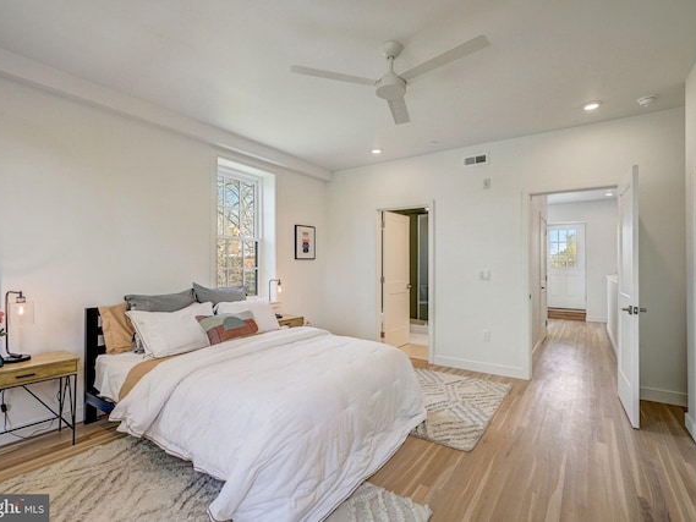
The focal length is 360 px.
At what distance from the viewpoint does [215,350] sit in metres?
2.66

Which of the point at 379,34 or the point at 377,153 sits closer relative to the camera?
the point at 379,34

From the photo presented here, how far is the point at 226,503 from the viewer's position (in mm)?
1596

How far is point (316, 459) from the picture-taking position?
1.80 metres

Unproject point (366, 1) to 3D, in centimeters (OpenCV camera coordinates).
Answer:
(10, -145, 198)

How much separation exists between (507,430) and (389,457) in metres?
1.05

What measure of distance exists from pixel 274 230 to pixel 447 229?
88.2 inches

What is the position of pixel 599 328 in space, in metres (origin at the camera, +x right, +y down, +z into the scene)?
(4.98, 1.33, 6.91)

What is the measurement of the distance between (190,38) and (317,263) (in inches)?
138

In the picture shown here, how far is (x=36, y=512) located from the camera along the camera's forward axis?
1.88m

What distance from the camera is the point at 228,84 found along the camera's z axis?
2.91 m

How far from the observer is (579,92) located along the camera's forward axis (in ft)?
9.69

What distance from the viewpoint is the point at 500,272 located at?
13.6 feet

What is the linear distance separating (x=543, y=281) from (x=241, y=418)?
5621 mm

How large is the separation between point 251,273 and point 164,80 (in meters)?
2.44

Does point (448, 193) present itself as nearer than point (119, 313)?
No

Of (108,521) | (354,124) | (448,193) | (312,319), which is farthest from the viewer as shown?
(312,319)

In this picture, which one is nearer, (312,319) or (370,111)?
(370,111)

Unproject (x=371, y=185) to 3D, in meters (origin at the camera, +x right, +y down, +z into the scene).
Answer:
(0.34, -1.10, 5.17)

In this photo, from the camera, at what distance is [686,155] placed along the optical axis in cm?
273

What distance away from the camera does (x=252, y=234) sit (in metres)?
4.73

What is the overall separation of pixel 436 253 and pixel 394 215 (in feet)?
3.66

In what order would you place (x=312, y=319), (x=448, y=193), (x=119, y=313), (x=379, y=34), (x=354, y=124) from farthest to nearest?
(x=312, y=319), (x=448, y=193), (x=354, y=124), (x=119, y=313), (x=379, y=34)
